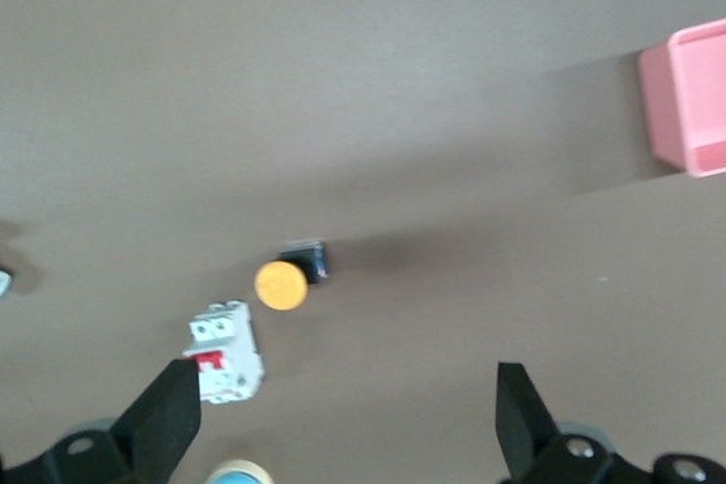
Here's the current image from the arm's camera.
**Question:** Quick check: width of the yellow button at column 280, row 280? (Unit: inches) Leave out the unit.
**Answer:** 1.6

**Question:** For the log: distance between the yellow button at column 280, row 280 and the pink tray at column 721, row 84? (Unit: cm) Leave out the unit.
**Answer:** 40.2

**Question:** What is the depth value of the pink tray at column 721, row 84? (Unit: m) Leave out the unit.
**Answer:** 0.428

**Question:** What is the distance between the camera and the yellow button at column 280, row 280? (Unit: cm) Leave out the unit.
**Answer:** 38.6

